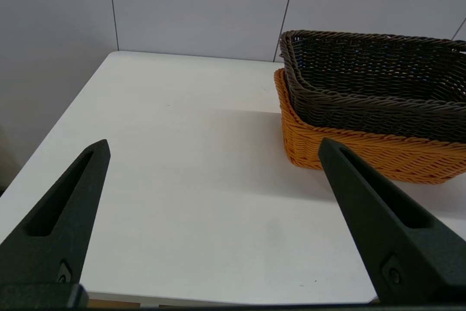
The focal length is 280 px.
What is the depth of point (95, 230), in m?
0.308
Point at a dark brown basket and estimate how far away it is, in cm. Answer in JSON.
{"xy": [376, 83], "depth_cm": 46.0}
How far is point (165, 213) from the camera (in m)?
0.334
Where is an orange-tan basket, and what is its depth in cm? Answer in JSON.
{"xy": [417, 160], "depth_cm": 35.2}
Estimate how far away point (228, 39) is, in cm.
67.3
